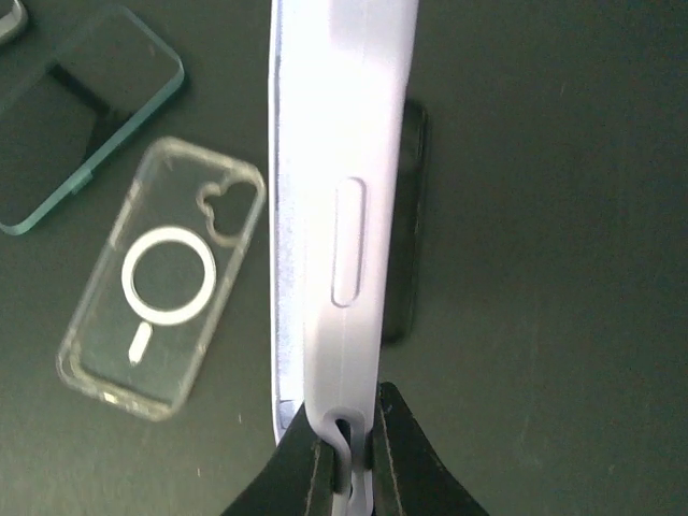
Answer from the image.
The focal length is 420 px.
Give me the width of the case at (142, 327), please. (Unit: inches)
3.2
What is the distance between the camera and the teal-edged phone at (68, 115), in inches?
10.2
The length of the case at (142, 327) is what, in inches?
6.2
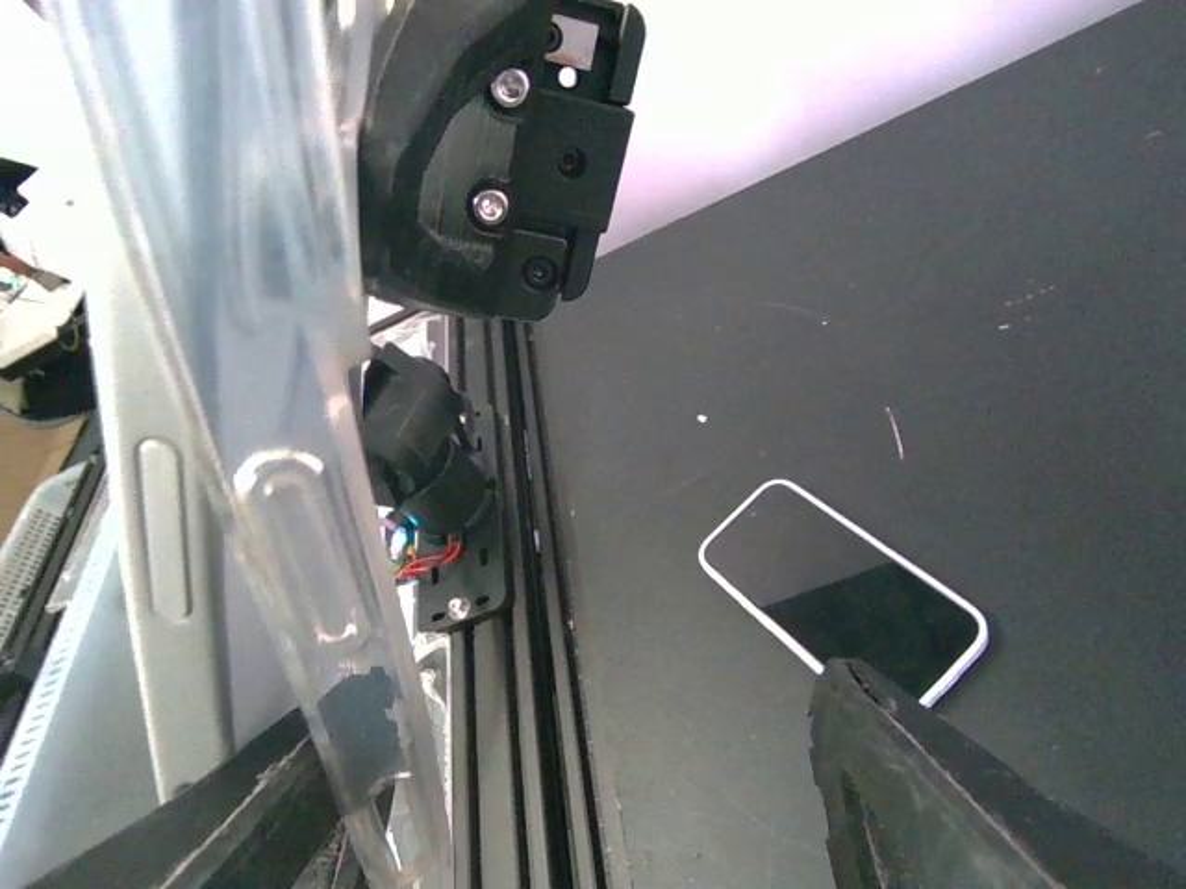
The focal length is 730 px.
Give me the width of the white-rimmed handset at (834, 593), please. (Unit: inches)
3.1
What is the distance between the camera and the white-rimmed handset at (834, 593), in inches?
15.7
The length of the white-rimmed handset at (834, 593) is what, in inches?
6.2
